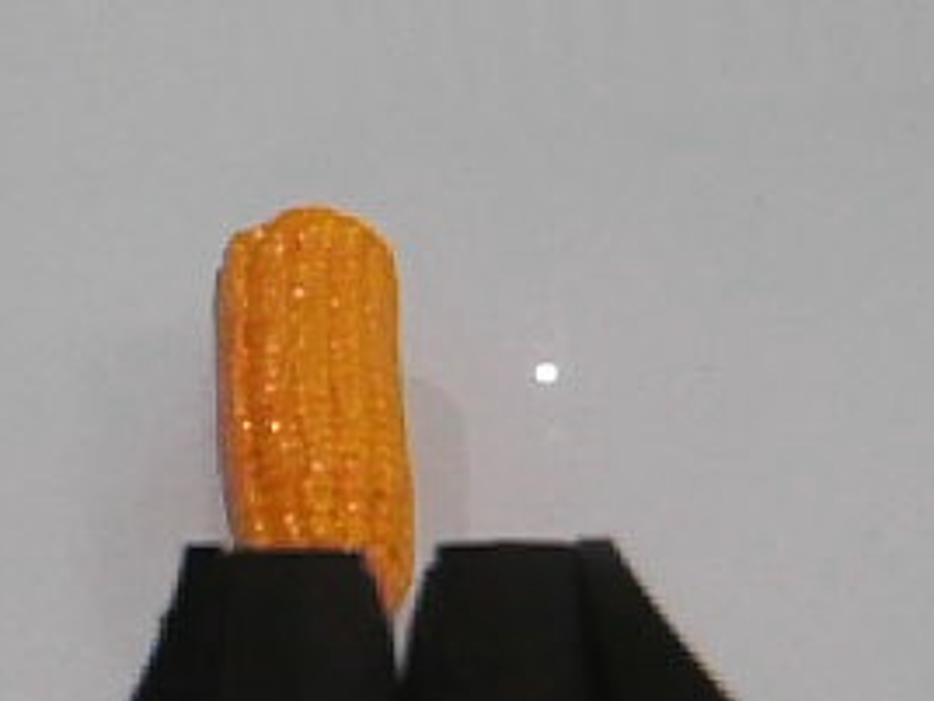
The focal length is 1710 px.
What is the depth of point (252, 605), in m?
0.11
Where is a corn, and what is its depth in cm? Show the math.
Pixel: (311, 441)
Endpoints: (221, 418), (398, 403)
Size in pixels = sqrt((398 - 221)^2 + (418 - 403)^2) = 178 px
Physical size: about 3.8 cm
Distance from the camera = focal length * physical size / size in pixels = 1710 * 3.8 / 178 = 36.5 cm
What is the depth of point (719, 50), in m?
0.58
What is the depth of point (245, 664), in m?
0.10
